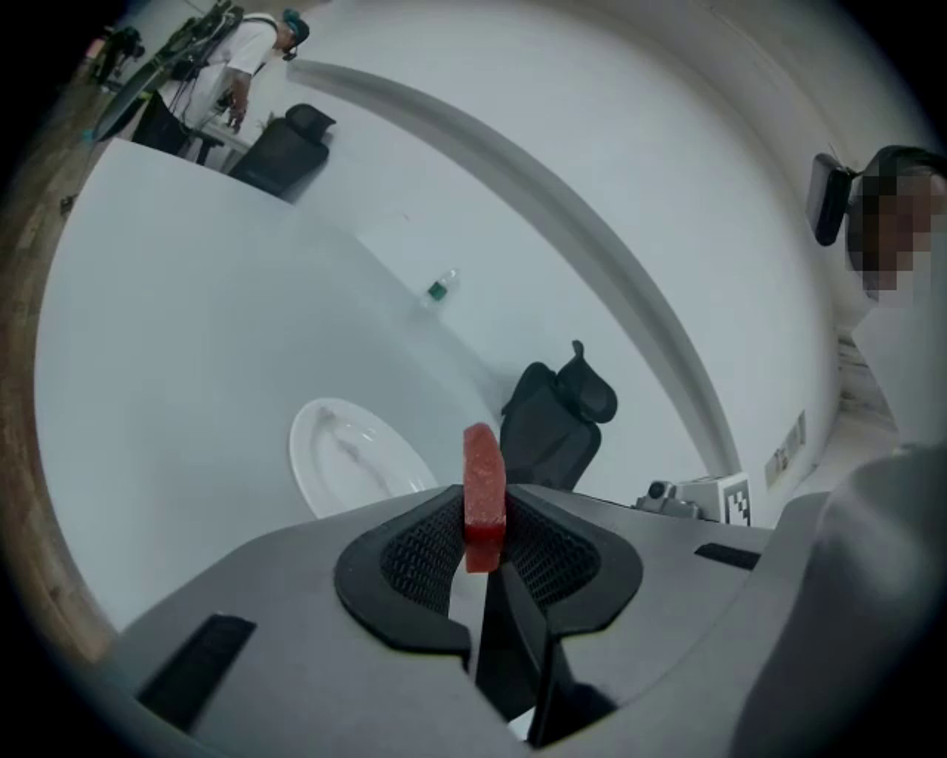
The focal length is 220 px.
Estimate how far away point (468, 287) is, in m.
0.873
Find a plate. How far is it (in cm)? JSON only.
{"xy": [348, 456], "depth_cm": 16.8}
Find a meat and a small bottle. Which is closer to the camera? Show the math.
Meat: at (484, 478), depth ≈ 10.1 cm
Small bottle: at (437, 286), depth ≈ 84.2 cm
Comparison: 10.1 < 84.2
Closer: meat
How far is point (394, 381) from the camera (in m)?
0.323
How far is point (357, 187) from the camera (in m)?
0.812
